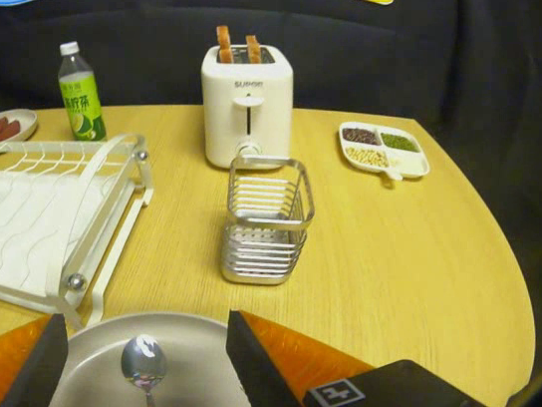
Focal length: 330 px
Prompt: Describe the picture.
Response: A wooden table holds a white toaster with bread in it, a metal wire basket, a white dish rack, a green-labelled bottle, a divided dish of small foods and a plate with a spoon, with open gripper fingers in the foreground.

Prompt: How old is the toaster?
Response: I can't tell the toaster's age from a photo.

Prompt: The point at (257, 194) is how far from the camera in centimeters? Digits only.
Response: 34.6

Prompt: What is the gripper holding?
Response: The gripper doesn't appear to be holding anything.

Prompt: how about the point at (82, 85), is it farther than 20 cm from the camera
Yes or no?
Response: Yes.

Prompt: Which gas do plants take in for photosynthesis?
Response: Carbon dioxide

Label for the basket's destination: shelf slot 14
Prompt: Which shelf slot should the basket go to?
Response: The basket should go to shelf slot 14.

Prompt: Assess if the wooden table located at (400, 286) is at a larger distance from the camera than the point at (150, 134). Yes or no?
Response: No.

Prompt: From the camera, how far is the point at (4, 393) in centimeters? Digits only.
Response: 5.5

